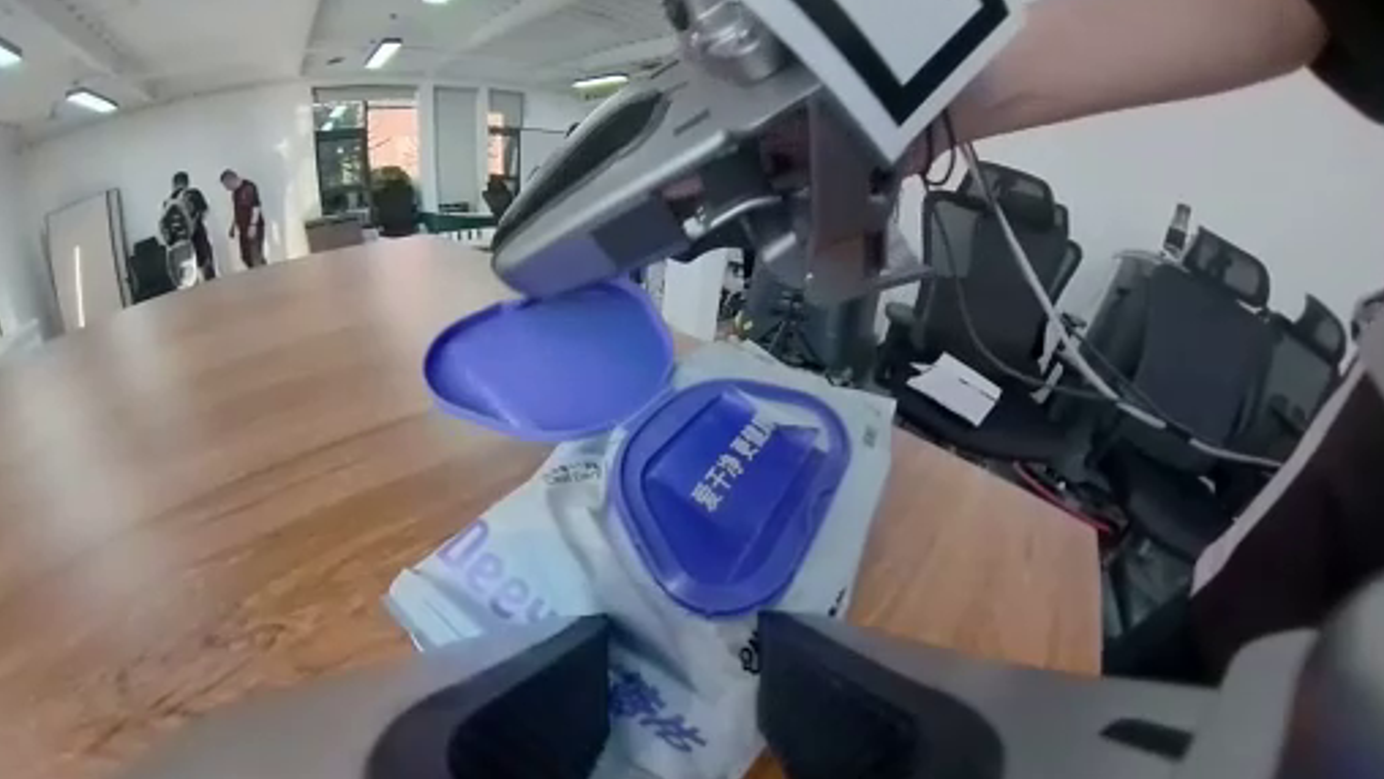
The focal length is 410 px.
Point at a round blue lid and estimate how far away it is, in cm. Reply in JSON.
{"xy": [543, 363], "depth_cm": 15.9}
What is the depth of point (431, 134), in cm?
397.1
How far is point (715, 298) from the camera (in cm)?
232.7
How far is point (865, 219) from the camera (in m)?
0.120
